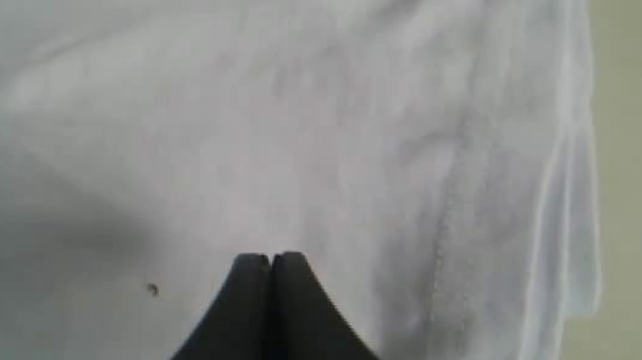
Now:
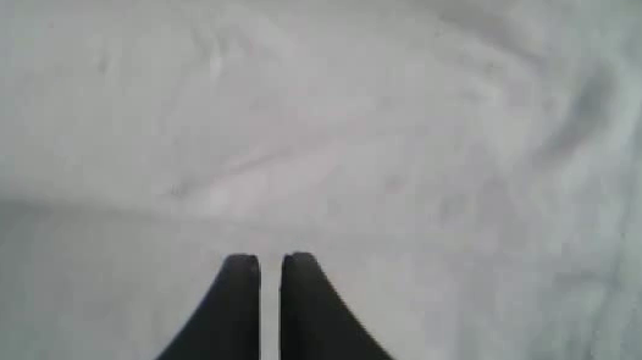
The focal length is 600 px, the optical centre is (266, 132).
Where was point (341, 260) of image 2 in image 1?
out of view
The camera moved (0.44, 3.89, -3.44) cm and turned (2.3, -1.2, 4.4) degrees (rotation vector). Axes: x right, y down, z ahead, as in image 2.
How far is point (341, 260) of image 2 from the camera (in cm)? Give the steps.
Match in image 1: out of view, so can't triangulate
Depth by eye ≈ 18.3 cm
